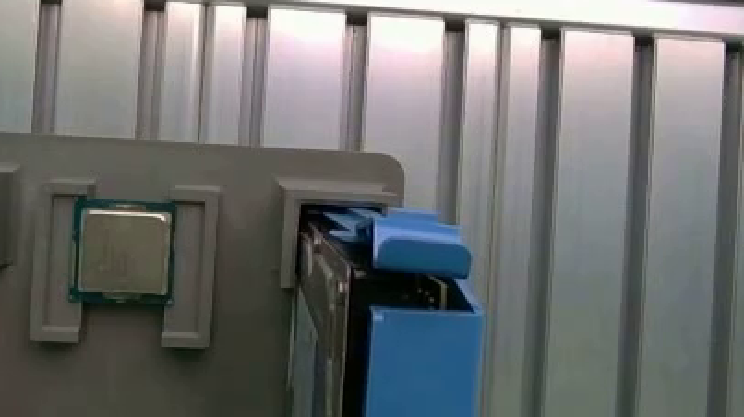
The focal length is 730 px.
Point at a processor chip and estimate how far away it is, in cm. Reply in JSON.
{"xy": [120, 237], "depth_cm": 26.0}
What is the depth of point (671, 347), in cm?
29.8
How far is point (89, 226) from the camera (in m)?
0.26
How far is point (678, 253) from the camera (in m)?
0.30
